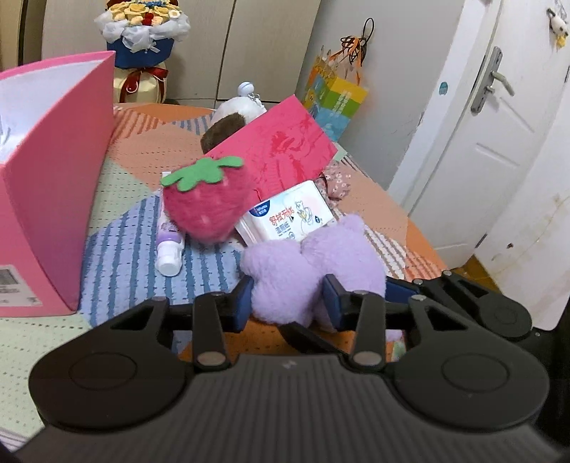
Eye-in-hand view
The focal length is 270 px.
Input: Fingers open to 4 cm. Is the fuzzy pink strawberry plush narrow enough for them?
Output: Nope.
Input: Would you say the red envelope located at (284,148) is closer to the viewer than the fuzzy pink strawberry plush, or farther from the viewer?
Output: Farther.
